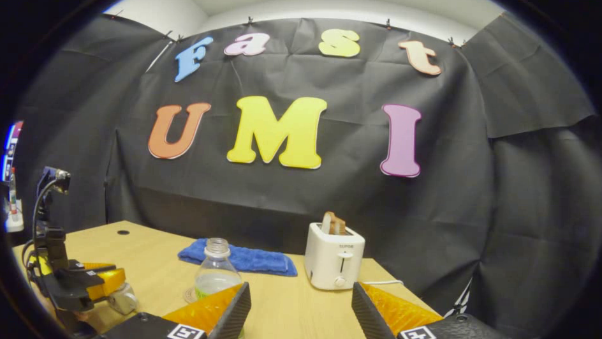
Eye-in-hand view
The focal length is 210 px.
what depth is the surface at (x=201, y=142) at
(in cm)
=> 82.5
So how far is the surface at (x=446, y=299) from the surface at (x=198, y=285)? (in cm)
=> 92.7
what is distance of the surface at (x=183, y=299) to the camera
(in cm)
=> 28.8
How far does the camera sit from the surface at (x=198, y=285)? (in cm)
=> 19.8
